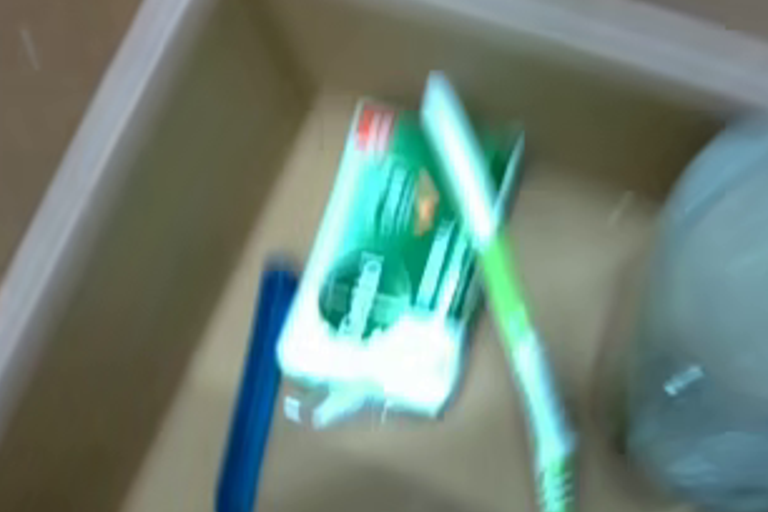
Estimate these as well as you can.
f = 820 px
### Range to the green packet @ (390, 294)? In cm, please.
The green packet @ (390, 294) lies at roughly 25.2 centimeters from the camera.

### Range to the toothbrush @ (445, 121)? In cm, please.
The toothbrush @ (445, 121) lies at roughly 24.9 centimeters from the camera.

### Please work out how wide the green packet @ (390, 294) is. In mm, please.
To fit around the green packet @ (390, 294), the fingers should spread 54 millimeters.

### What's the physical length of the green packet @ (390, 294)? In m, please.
In the real world, the longest dimension of the green packet @ (390, 294) is about 0.080 meters.

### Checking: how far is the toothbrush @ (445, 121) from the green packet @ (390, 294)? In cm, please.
distance from the toothbrush @ (445, 121) to the green packet @ (390, 294) is roughly 5.5 centimeters

